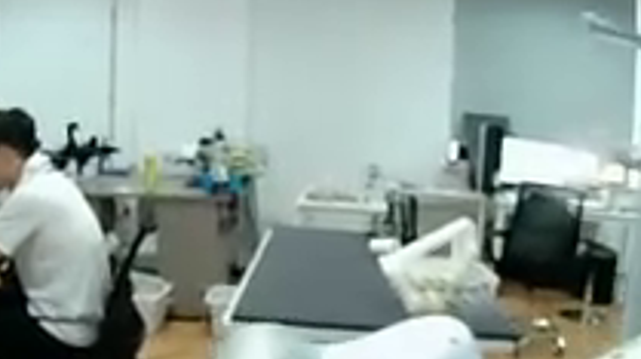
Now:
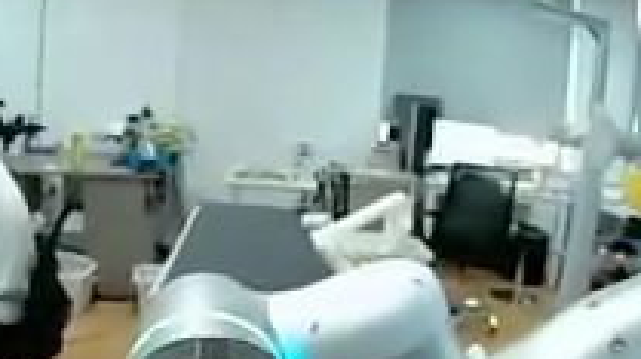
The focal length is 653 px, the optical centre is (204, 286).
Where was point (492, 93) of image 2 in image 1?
[560, 110]
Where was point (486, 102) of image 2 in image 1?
[554, 120]
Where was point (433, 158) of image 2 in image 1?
[502, 177]
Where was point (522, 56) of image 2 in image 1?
[590, 72]
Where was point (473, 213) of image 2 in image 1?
[541, 233]
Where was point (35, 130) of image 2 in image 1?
[108, 152]
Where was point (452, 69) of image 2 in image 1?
[520, 86]
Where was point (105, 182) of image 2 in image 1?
[179, 204]
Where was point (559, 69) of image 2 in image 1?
[626, 85]
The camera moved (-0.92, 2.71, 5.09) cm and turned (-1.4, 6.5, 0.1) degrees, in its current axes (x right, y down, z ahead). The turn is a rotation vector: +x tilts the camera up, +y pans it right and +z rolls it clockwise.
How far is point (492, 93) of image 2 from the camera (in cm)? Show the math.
Same point in image 1: (560, 110)
Lens distortion: too large to triangulate
Depth ≈ 474.9 cm
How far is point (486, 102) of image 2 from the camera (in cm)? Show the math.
Same point in image 1: (554, 120)
Lens distortion: too large to triangulate
Depth ≈ 477.7 cm
